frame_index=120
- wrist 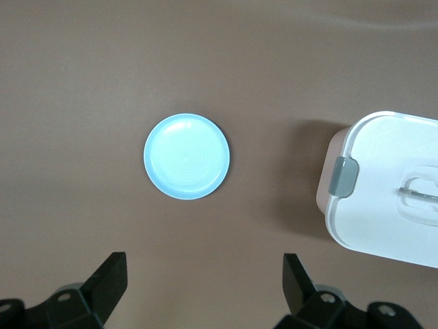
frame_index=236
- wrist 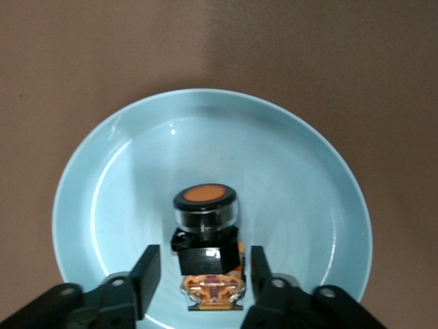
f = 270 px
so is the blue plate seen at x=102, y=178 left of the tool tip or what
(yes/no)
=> Yes
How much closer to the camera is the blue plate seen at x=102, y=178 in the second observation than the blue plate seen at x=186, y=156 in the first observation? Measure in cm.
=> 41.8 cm
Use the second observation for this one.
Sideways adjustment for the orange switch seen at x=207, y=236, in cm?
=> 0.3 cm to the right
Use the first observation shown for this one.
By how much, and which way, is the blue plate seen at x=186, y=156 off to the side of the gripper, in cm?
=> 6.6 cm to the left
